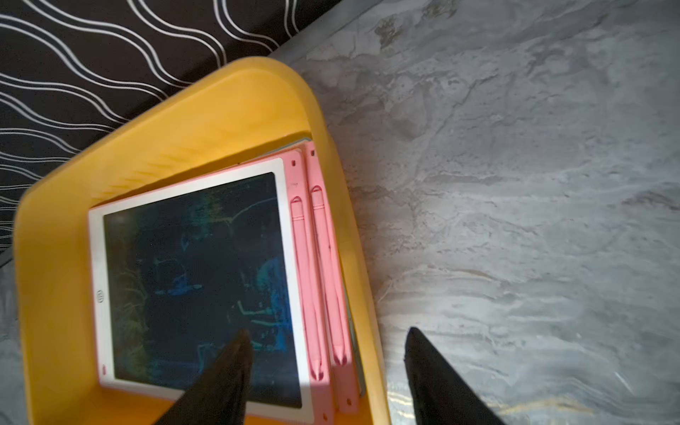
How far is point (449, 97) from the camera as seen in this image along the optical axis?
0.540 ft

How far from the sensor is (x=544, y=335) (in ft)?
0.471

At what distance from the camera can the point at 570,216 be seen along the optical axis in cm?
14.0

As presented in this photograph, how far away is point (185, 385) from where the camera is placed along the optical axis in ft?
0.701

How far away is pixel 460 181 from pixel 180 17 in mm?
237

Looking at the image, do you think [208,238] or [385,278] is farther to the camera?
[208,238]

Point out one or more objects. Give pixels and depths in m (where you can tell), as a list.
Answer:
- yellow wall [349, 221]
- top writing tablet [191, 276]: 0.211 m

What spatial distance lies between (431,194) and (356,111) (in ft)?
0.271

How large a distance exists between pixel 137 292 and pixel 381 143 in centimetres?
27.0

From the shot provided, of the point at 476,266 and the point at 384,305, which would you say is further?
the point at 384,305

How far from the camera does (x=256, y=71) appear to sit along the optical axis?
13.9 centimetres

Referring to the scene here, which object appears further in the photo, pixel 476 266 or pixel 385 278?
pixel 385 278

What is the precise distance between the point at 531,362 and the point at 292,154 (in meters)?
0.198

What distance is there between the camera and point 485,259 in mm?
155

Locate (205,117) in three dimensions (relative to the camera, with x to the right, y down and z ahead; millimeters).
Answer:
(-91, -62, 174)

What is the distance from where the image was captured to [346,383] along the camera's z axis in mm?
161

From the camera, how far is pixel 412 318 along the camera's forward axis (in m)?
0.170

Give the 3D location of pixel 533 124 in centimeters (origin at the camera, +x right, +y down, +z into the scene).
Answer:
(12.6, -4.9, 14.7)
